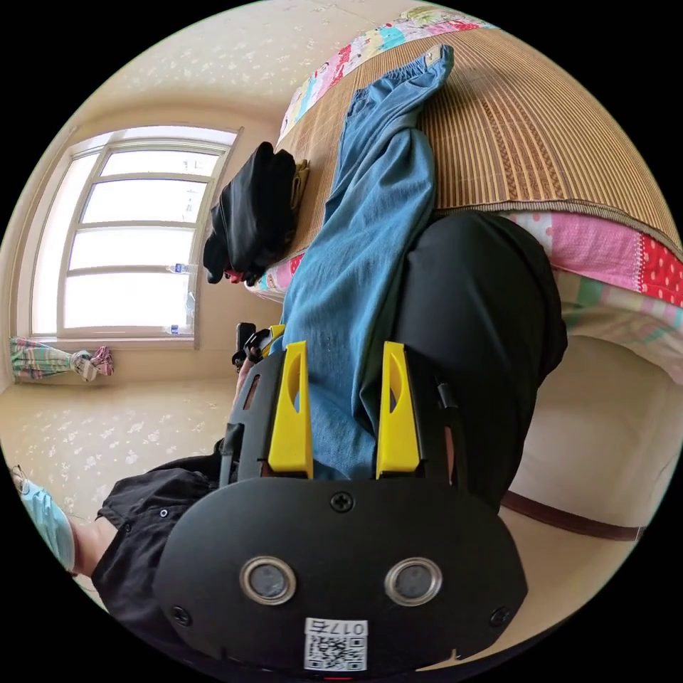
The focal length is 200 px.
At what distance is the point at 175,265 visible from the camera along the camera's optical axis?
122.6 centimetres

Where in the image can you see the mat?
(526, 128)

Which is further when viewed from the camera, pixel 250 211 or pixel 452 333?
pixel 250 211

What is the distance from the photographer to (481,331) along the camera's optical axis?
0.379ft

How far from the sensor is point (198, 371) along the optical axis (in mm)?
1432

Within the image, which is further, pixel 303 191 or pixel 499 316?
pixel 303 191

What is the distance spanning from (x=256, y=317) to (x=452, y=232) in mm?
1725

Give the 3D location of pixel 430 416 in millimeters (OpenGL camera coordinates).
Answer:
(36, -27, -72)

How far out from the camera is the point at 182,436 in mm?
774

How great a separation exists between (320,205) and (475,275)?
18.12 inches

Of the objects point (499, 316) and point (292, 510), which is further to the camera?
point (499, 316)

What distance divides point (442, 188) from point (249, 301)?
1.664m

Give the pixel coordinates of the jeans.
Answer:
(370,213)

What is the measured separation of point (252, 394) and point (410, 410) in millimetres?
70

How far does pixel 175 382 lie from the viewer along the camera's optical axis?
129.3 centimetres

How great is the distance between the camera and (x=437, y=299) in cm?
13.7

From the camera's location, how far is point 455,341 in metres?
0.126

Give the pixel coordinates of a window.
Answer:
(135, 235)

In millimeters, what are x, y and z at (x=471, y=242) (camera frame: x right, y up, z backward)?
(101, 82, -121)

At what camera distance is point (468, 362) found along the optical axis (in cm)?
12.0
